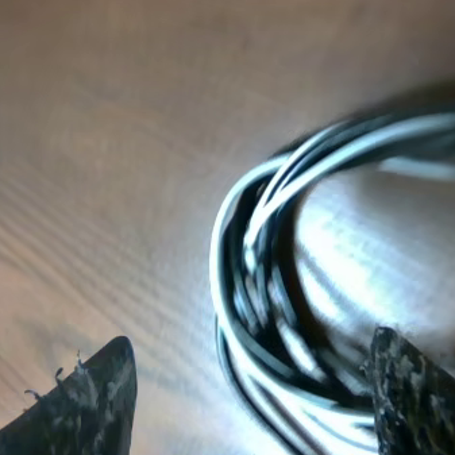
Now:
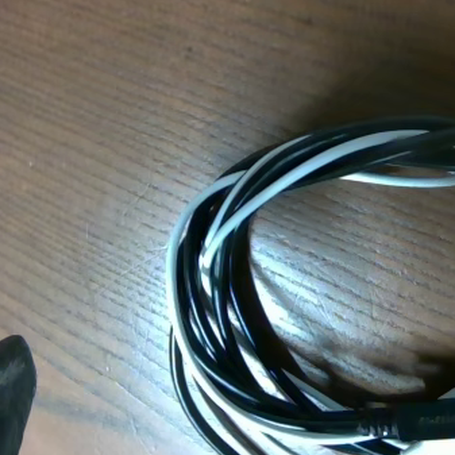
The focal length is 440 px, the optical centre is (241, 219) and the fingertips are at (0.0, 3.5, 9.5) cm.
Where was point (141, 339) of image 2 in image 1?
[194, 307]
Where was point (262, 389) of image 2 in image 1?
[298, 365]
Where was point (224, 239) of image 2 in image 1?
[267, 220]
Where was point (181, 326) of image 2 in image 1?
[225, 300]
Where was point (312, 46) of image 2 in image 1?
[365, 33]
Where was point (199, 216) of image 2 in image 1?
[246, 196]
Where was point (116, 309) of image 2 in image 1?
[174, 278]
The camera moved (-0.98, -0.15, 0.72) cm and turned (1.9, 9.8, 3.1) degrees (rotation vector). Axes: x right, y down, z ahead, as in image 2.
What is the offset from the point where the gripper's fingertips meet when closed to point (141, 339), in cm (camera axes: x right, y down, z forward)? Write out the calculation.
Same point in image 1: (194, 307)
Lens distortion: small
Without the rotation = (194, 307) rotated by (-1.9, -9.8, -3.1) degrees = (121, 330)
Parallax in x = 121 - 141 = -20 px
Pixels from centre = 121 - 241 = -120 px
Depth = (focal length · move right - pixels from centre · move ahead) / parallax = (440 · (-0.98) - (-120) · 0.72) / (-20) = (-431.2 - (-86.4)) / (-20) = -344.8 / (-20) = 17.2 cm
Right of the camera = (x - centre x) · depth / focal length = (141 - 241) · 17.2 / 440 = -3.9 cm
Down from the camera = (y - centre y) · depth / focal length = (339 - 219) · 17.2 / 440 = 4.7 cm
From the fingertips = (right, down, depth) - fingertips = (-3.9, 4.7, 17.2) - (0.0, 3.5, 9.5) = (-3.9, 1.2, 7.7) cm
Would closing now pinch that exact spot? no
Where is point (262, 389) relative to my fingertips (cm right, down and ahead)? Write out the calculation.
Same point in image 1: (298, 365)
Lens distortion: small
Without the rotation = (298, 365) rotated by (-1.9, -9.8, -3.1) degrees = (231, 379)
Parallax in x = 231 - 262 = -31 px
Pixels from centre = 231 - 241 = -10 px
Depth = (focal length · move right - pixels from centre · move ahead) / parallax = (440 · (-0.98) - (-10) · 0.72) / (-31) = (-431.2 - (-7.2)) / (-31) = -424 / (-31) = 13.7 cm
Right of the camera = (x - centre x) · depth / focal length = (262 - 241) · 13.7 / 440 = 0.7 cm
Down from the camera = (y - centre y) · depth / focal length = (389 - 219) · 13.7 / 440 = 5.3 cm
From the fingertips = (right, down, depth) - fingertips = (0.7, 5.3, 13.7) - (0.0, 3.5, 9.5) = (0.7, 1.8, 4.2) cm
Would closing now pinch that exact spot? no
